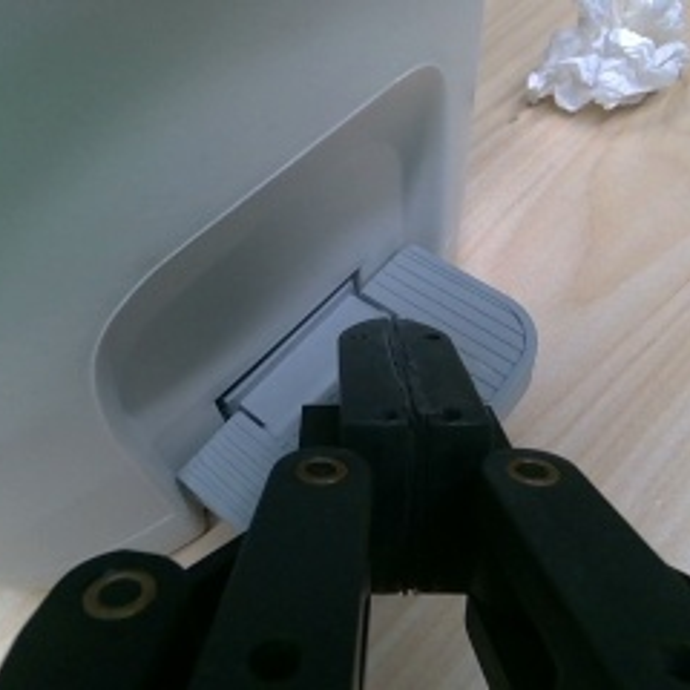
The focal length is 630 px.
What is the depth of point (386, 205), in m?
0.125
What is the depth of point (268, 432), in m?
0.100
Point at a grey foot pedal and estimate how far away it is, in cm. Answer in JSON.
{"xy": [418, 288], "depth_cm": 12.2}
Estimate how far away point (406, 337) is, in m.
0.100
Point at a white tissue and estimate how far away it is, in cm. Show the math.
Location: (616, 58)
Endpoints: (547, 56), (688, 56)
Size in pixels = 688 − 547 = 141 px
Actual size ≈ 4.2 cm
Depth = focal length × actual size / size in pixels = 630 × 4.2 / 141 = 18.8 cm
